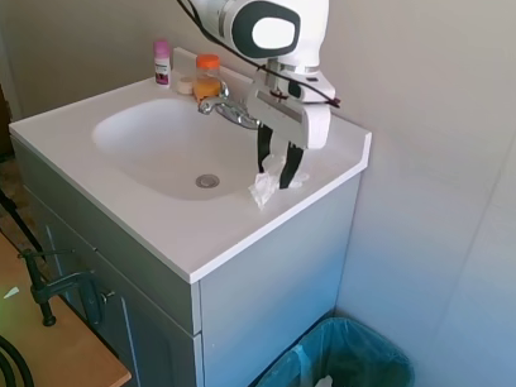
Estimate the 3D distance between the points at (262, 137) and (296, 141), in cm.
11.5
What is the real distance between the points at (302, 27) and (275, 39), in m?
0.06
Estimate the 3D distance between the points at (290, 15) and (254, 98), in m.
0.21
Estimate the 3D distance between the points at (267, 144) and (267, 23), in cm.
26.2
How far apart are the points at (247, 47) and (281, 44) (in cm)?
5.2
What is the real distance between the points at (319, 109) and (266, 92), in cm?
13.5
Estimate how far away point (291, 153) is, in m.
0.84
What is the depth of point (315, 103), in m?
0.78
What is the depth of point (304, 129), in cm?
78.7
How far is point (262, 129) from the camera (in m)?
0.91
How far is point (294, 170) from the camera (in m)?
0.86
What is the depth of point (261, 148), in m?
0.92
